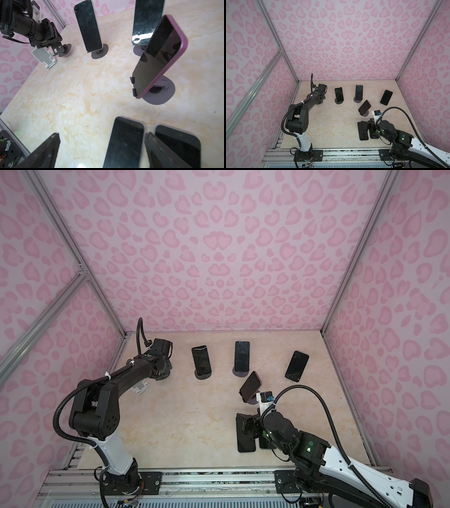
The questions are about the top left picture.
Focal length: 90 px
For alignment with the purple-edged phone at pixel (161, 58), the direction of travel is right.
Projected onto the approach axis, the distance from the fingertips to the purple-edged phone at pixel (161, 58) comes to 79 mm.
